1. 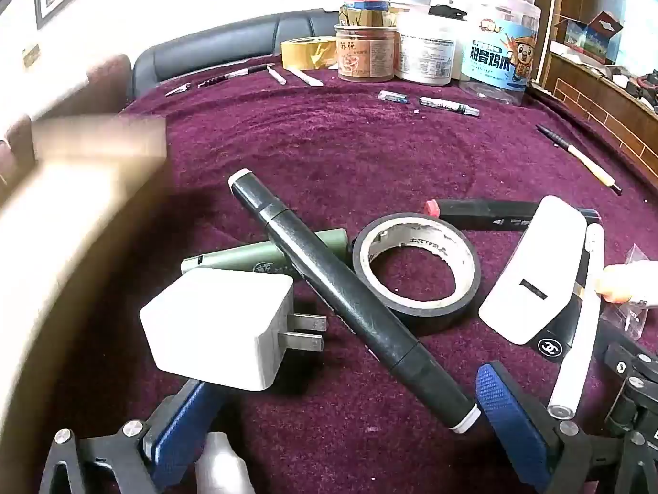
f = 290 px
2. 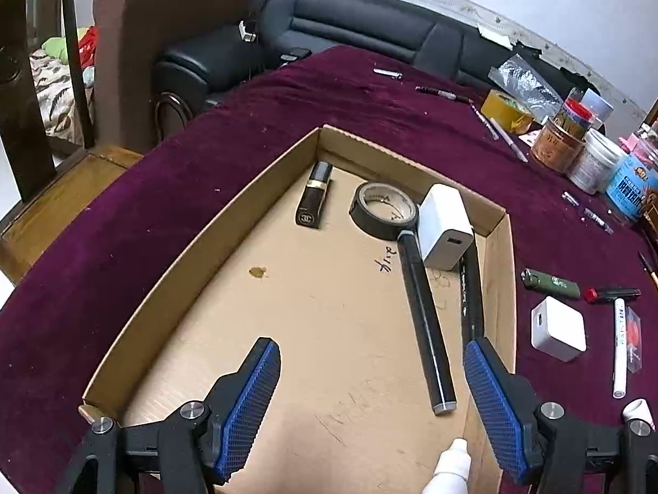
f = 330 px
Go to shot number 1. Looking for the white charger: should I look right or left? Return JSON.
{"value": "left"}
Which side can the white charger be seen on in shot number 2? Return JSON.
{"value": "right"}
